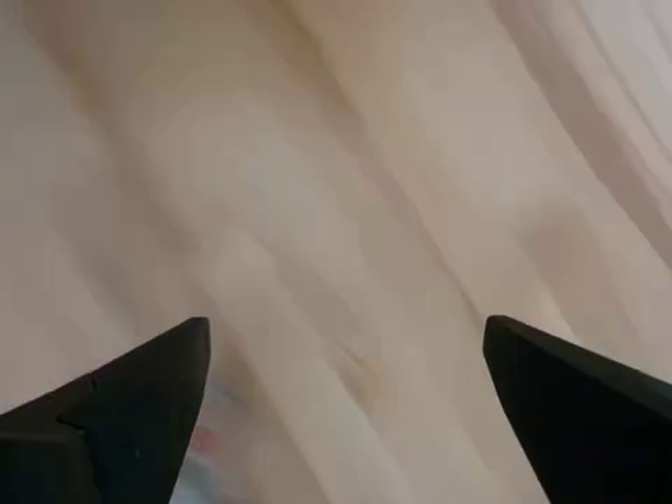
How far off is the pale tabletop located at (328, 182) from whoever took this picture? The pale tabletop located at (328, 182) sits about 27 centimetres away.
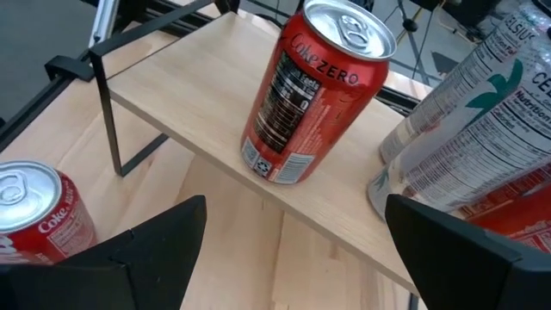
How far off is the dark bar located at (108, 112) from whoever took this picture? The dark bar located at (108, 112) sits about 25 centimetres away.
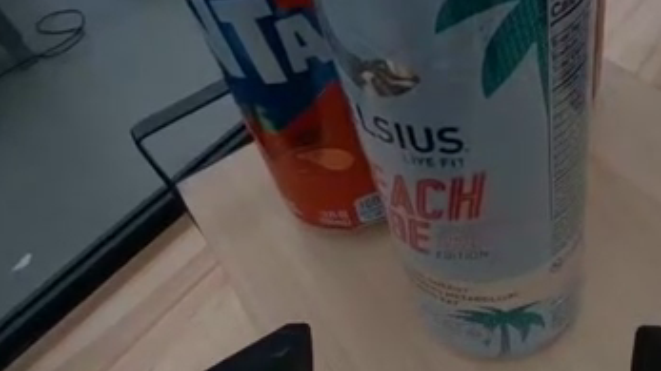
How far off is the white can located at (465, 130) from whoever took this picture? The white can located at (465, 130) sits about 12 centimetres away.
